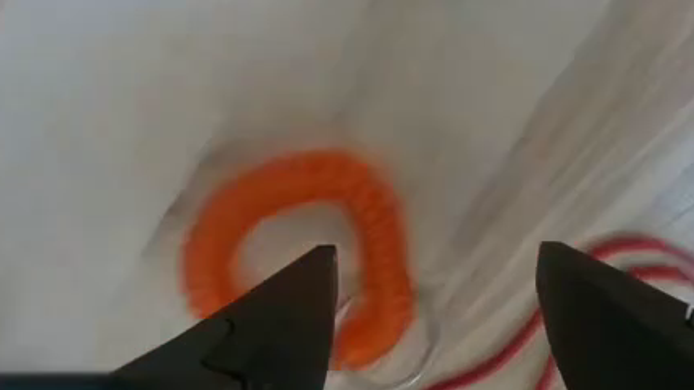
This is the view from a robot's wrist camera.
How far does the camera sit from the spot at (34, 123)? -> 0.106 metres
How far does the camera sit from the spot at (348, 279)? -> 0.119 metres
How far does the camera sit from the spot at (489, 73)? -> 0.099 metres
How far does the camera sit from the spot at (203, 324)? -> 0.072 metres
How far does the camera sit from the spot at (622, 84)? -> 0.099 metres
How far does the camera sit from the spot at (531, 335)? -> 0.127 metres
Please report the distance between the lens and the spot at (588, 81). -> 0.099 metres
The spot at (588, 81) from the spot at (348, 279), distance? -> 0.066 metres
